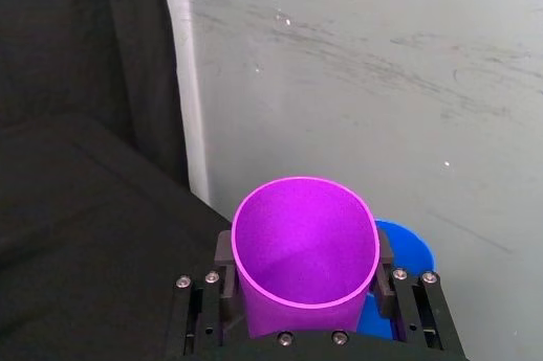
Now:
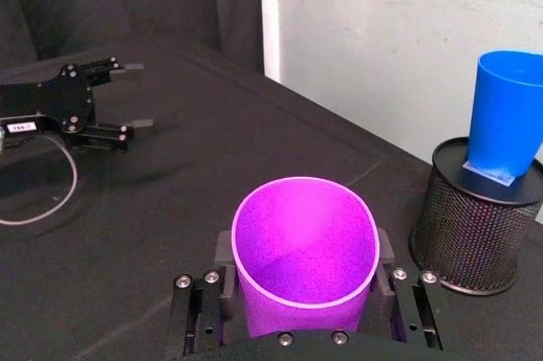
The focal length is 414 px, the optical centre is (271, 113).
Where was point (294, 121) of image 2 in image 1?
[181, 237]
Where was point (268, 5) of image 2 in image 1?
[186, 74]
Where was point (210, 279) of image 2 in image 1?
on the gripper
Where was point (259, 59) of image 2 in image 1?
[177, 130]
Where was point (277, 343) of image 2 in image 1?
on the gripper
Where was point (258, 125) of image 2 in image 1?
[139, 244]
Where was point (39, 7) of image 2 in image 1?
out of view
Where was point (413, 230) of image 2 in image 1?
out of view
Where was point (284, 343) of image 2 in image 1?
on the gripper
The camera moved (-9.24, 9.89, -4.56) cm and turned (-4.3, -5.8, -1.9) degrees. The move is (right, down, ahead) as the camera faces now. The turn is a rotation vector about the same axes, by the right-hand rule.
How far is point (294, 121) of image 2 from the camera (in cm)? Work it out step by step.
In image 1: (181, 237)
Lens distortion: small
With the camera's turn undone = (181, 237) rotated by (4.3, 5.8, 1.9) degrees = (222, 200)
Disparity in y = 200 - 121 = 79 px
Pixels from centre = 200 - 113 = 87 px
Depth = (focal length * move down - pixels from centre * move ahead) / disparity = (414 * 9.89 - 87 * (-4.56)) / 79 = (4094.46 - (-396.72)) / 79 = 4491.18 / 79 = 56.9 cm
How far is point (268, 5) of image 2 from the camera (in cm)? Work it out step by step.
In image 1: (186, 74)
Lens distortion: small
With the camera's turn undone = (186, 74) rotated by (4.3, 5.8, 1.9) degrees = (230, 41)
Disparity in x = 230 - 268 = -38 px
Pixels from centre = 230 - 271 = -41 px
Depth = (focal length * move right - pixels from centre * move ahead) / disparity = (414 * (-9.24) - (-41) * (-4.56)) / (-38) = (-3825.36 - 186.96) / (-38) = -4012.32 / (-38) = 105.6 cm
